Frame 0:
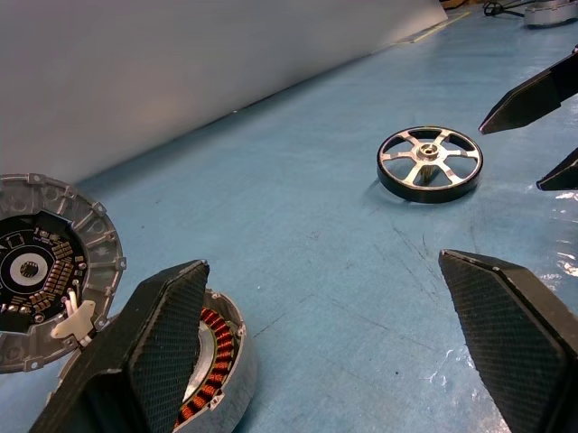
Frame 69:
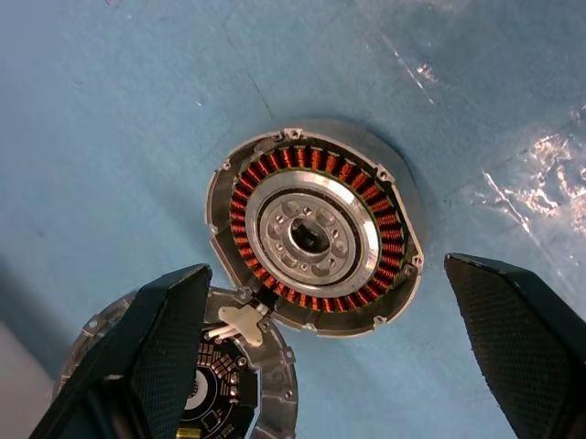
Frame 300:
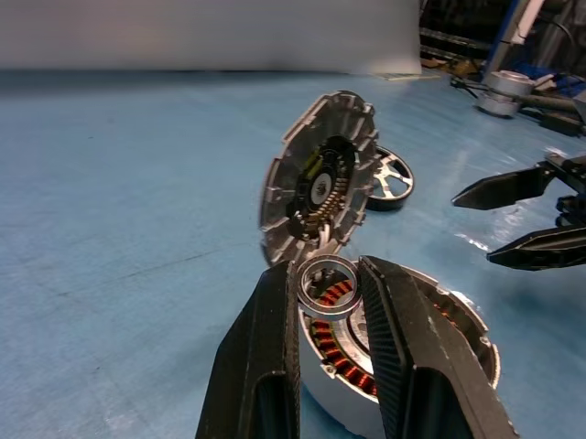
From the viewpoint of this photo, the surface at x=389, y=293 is 81 mm away.
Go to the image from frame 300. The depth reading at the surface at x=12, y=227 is 221 mm.
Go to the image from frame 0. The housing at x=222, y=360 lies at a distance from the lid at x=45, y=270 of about 84 mm.
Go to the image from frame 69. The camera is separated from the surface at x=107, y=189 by 232 mm.
